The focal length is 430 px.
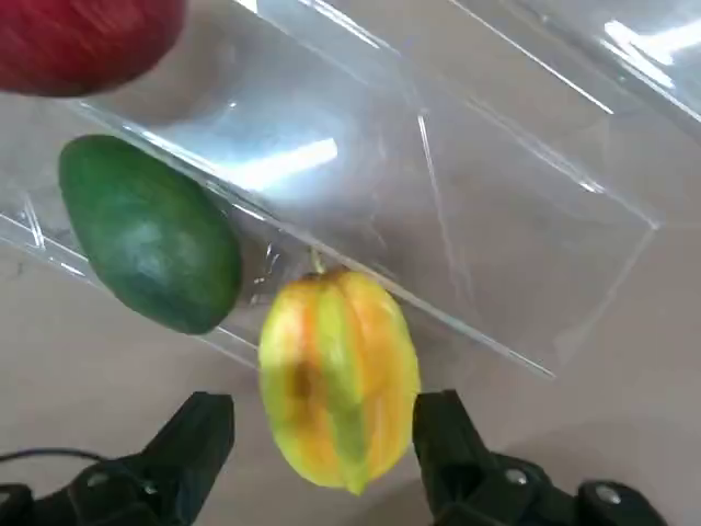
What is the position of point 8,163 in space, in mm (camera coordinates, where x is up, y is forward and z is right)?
(57, 231, -190)

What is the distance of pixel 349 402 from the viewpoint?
17.1 centimetres

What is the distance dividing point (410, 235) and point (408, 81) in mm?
88

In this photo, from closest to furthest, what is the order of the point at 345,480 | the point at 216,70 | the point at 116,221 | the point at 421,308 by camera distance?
the point at 116,221 < the point at 345,480 < the point at 216,70 < the point at 421,308

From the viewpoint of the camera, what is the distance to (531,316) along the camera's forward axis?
0.272 meters

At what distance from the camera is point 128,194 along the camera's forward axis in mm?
163

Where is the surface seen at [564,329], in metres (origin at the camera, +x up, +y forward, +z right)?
(-0.040, 0.276, 0.138)

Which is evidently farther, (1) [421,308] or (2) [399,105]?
(1) [421,308]

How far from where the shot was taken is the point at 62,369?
253 millimetres

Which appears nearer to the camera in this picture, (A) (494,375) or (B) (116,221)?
(B) (116,221)

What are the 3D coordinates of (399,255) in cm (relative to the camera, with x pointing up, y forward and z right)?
(0.7, 25.8, 2.8)

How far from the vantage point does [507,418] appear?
0.283m

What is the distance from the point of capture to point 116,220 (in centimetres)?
16.1

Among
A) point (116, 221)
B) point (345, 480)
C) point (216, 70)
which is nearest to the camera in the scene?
point (116, 221)

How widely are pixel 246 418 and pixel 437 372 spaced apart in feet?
0.410

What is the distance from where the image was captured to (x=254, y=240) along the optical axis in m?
0.249

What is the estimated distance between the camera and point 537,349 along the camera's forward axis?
10.89 inches

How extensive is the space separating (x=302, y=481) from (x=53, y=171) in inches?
9.47

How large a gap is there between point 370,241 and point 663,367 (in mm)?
221

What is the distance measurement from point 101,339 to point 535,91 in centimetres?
29.7

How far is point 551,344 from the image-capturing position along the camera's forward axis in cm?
27.7

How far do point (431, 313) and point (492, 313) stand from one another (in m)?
0.040

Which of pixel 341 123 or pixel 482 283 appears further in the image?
pixel 482 283
